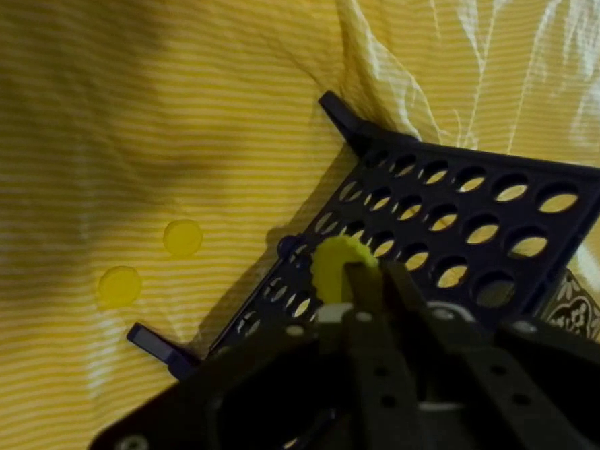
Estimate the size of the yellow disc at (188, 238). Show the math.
Actual size ≈ 3.2 cm
Edges: (163, 238), (202, 238)
Apparent size = 202 - 163 = 39 px
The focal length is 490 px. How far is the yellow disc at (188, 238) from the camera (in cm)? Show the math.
Distance = focal length · actual size / apparent size = 490 · 3.2 / 39 = 40.2 cm
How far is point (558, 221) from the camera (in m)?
0.286
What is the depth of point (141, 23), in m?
0.341
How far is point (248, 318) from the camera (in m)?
0.402
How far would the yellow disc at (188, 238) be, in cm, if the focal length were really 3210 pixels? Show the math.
Distance = focal length · actual size / apparent size = 3210 · 3.2 / 39 = 263.4 cm
